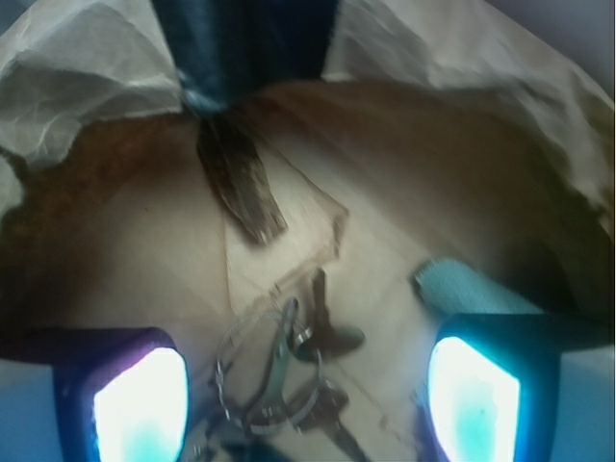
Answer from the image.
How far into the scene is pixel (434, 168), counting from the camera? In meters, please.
0.141
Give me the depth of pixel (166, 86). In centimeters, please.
6.2
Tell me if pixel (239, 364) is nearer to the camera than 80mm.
No.
